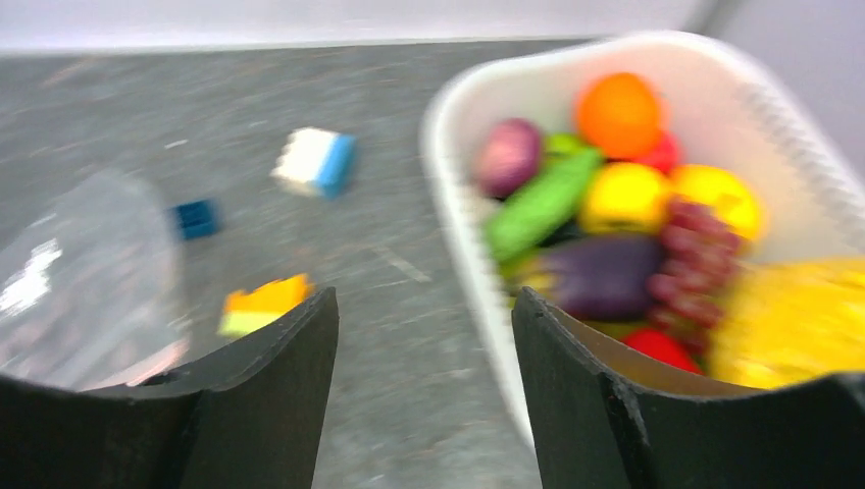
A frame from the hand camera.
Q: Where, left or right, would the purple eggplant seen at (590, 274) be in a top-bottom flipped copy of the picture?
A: Right
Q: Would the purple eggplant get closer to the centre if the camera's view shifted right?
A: Yes
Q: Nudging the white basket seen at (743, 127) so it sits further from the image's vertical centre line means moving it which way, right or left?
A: Right
